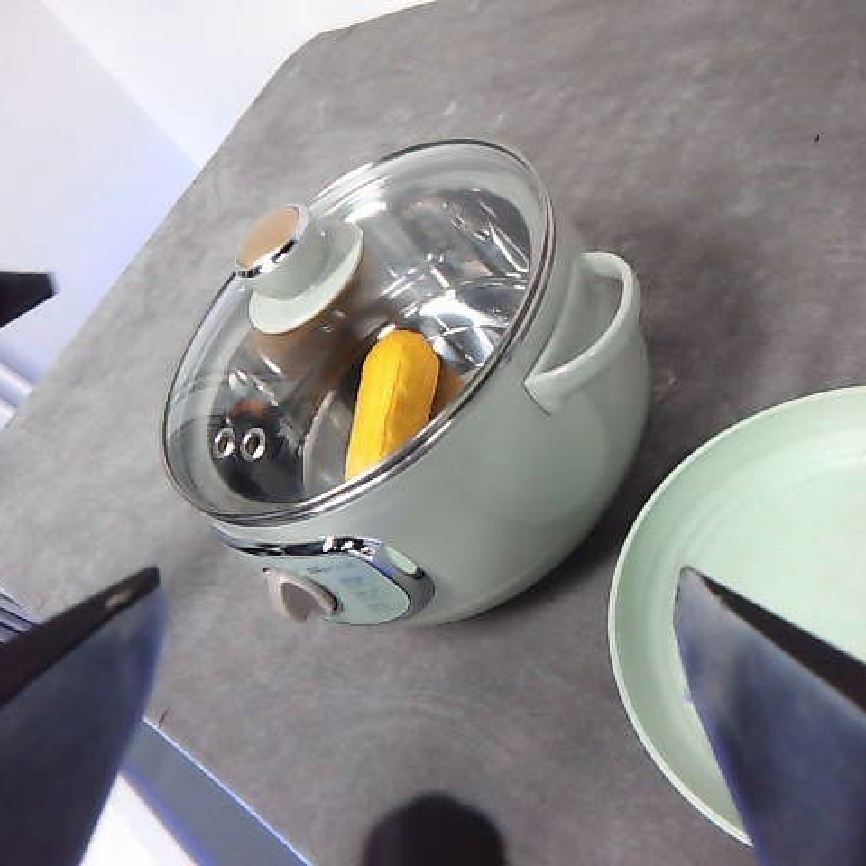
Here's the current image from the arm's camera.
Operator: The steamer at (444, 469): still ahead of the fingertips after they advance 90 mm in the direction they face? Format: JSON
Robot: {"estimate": true}
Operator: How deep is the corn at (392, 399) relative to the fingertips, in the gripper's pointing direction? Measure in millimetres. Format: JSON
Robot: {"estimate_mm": 301}
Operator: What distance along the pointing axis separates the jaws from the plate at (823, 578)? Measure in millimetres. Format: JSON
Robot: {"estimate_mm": 184}
